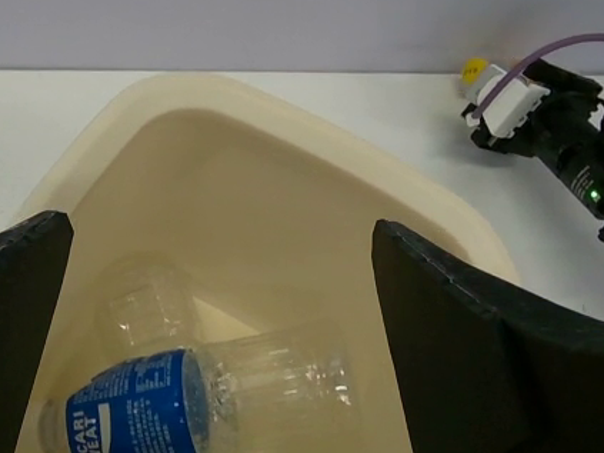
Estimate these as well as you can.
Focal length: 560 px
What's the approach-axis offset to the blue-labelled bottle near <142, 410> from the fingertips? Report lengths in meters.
0.009 meters
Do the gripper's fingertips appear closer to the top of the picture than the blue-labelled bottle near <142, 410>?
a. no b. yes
b
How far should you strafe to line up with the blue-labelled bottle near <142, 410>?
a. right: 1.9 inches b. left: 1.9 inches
b
